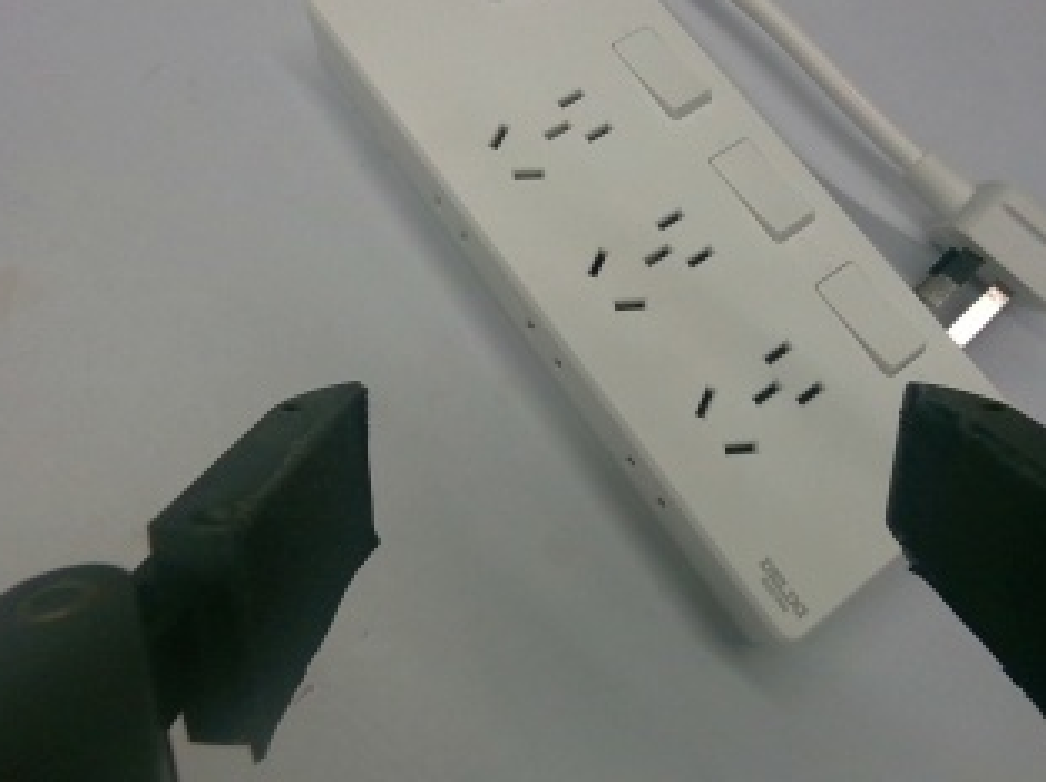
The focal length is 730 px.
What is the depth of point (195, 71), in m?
0.219
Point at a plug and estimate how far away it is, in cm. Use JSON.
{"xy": [994, 222], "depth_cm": 18.7}
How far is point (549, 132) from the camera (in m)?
0.193
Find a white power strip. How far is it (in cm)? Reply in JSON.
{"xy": [730, 329], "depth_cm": 18.1}
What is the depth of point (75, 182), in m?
0.206
